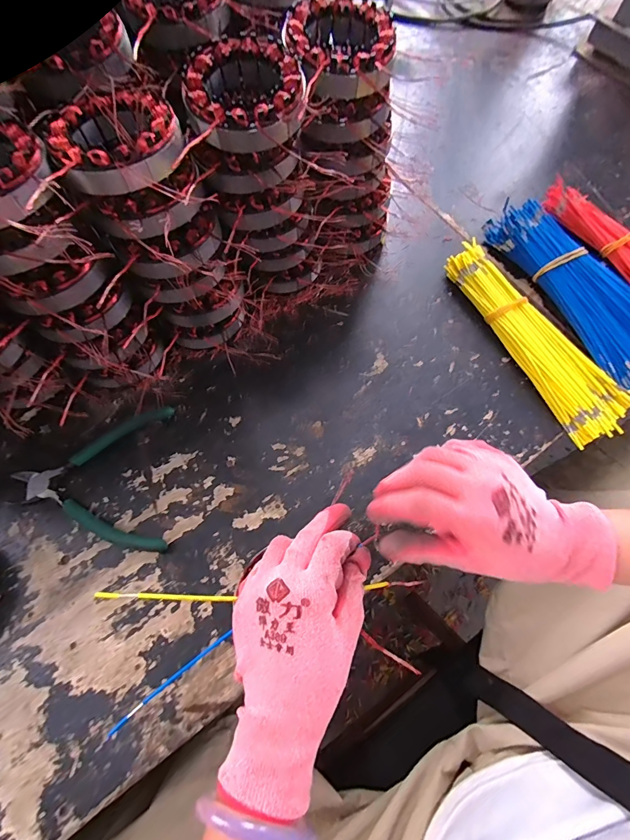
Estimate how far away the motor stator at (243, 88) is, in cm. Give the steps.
Edges: (181, 93), (305, 93)
Physical size ≈ 9.1 cm
Apparent size = 305 - 181 = 124 px
Focal length ≈ 380 px
Distance from the camera = focal length × physical size / apparent size = 380 × 9.1 / 124 = 27.9 cm
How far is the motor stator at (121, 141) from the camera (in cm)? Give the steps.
Edges: (44, 141), (183, 141)
Physical size ≈ 9.8 cm
Apparent size = 183 - 44 = 139 px
Distance from the camera = focal length × physical size / apparent size = 380 × 9.8 / 139 = 26.8 cm
